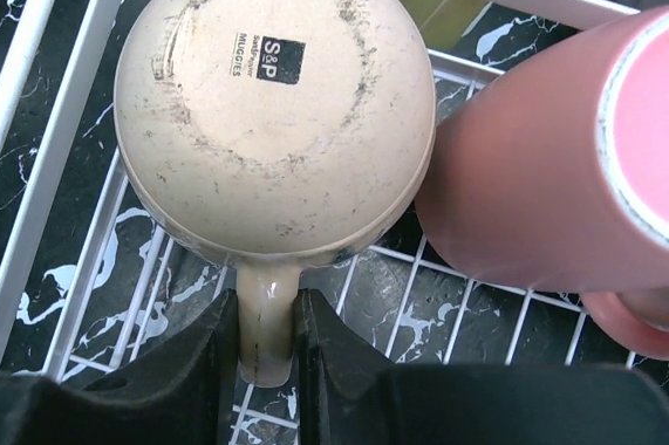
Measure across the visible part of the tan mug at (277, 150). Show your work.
Physical size ≈ 8.5 cm
Edges: (157, 221), (429, 63)
Size in the image = √((429 − 157)² + (221 − 63)²) = 315 px
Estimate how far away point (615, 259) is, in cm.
11.3
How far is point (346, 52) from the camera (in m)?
0.112
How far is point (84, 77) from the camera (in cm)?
14.1
